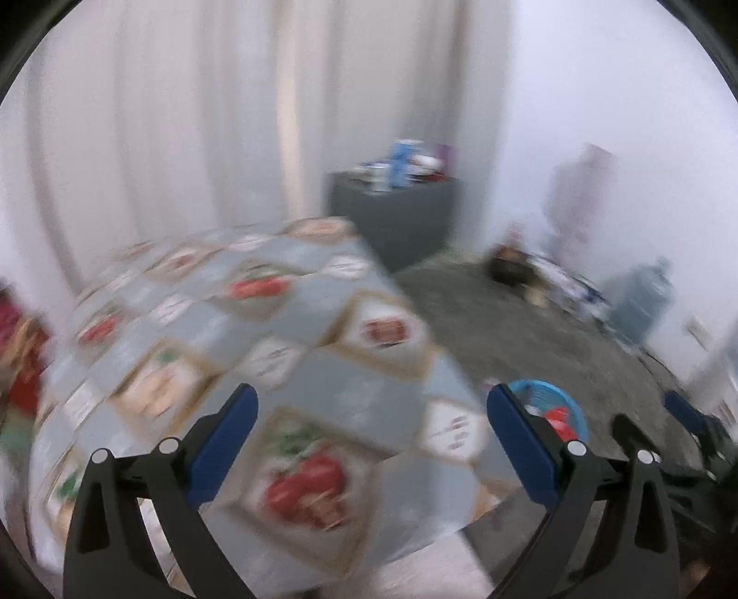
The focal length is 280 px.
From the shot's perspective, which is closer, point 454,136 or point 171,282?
point 171,282

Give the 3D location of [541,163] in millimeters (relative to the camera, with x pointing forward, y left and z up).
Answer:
(1102, -865, 749)

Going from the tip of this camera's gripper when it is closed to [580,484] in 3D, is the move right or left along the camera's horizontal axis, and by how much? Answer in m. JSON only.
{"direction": "right", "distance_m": 0.054}

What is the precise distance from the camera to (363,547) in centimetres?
16.2

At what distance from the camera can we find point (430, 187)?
103.3 cm

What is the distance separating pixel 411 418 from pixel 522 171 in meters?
1.335

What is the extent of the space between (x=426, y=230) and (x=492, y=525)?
3.611 ft

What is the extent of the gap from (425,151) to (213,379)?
1266mm

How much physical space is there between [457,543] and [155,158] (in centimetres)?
127.8

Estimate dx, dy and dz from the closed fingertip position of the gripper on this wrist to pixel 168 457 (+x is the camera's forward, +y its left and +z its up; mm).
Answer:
(-74, 56, -6)

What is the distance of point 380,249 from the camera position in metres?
1.064

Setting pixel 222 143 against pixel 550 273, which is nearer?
pixel 222 143

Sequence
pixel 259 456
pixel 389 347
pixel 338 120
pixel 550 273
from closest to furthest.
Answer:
1. pixel 259 456
2. pixel 389 347
3. pixel 338 120
4. pixel 550 273

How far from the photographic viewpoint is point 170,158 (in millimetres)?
759

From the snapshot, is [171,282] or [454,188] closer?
[171,282]

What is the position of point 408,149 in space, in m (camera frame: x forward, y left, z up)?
(0.865, -0.134, 0.561)

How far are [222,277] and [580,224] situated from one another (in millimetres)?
1466

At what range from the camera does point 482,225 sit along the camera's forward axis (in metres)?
1.226

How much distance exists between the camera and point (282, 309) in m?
0.354

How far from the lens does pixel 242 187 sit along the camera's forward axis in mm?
950

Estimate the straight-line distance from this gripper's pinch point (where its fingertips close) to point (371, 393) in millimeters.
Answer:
148

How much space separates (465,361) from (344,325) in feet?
2.136

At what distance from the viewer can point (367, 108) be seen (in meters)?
0.974

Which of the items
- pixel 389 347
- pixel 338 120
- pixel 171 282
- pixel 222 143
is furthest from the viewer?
pixel 338 120

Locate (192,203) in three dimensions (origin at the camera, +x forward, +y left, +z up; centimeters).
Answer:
(91.3, 70.0, 42.8)

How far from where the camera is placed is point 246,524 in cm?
16.5

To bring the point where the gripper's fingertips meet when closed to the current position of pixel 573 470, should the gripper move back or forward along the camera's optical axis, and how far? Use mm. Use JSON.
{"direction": "back", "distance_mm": 77}
